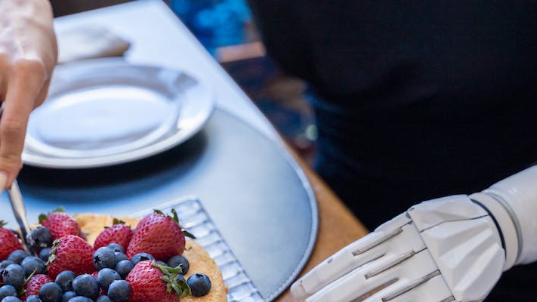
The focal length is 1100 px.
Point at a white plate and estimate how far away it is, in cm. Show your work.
Location: (114, 114)
Edge pixels: (26, 134), (212, 94)
Span in pixels = √((212 - 26)² + (134 - 94)²) = 190 px
Real span ≈ 19.3 cm
Depth = focal length × real span / span in pixels = 1100 × 19.3 / 190 = 111.7 cm
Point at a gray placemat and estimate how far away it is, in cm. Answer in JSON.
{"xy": [133, 188], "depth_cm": 102.4}
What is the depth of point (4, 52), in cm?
86.5
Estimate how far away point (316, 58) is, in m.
1.06
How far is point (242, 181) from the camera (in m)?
1.03
